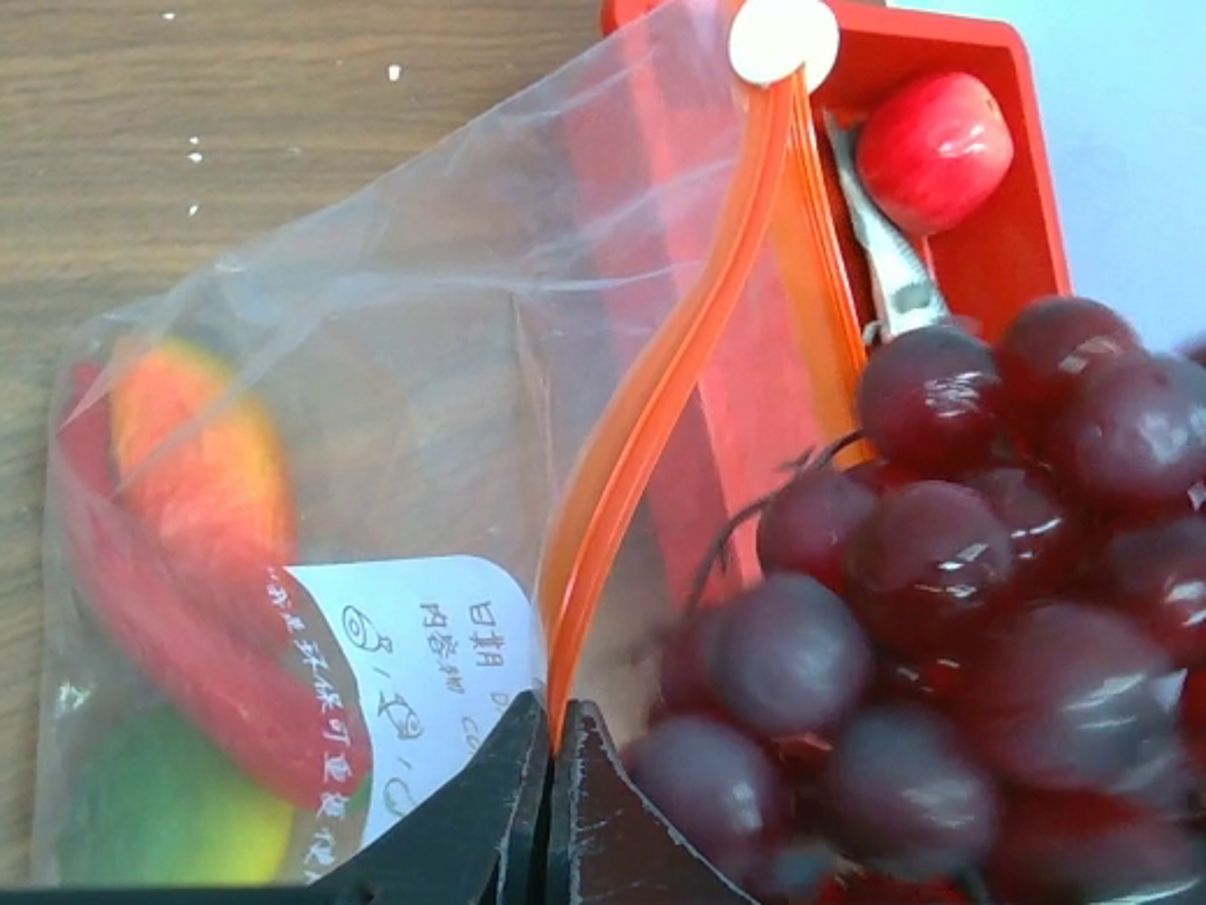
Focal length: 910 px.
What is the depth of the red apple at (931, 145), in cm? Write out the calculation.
Actual span ≈ 7.5 cm
Edge pixels: (885, 99), (984, 198)
Span in pixels = sqrt((984 - 885)^2 + (198 - 99)^2) = 140 px
Depth = focal length * actual span / span in pixels = 910 * 7.5 / 140 = 48.8 cm
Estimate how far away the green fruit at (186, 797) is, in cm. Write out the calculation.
Actual span ≈ 6.5 cm
Edge pixels: (73, 797), (274, 797)
Span in pixels = 274 - 73 = 201 px
Depth = focal length * actual span / span in pixels = 910 * 6.5 / 201 = 29.4 cm
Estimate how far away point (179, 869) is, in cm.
29.7
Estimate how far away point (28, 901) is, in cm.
3.3
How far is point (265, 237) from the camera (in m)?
0.34
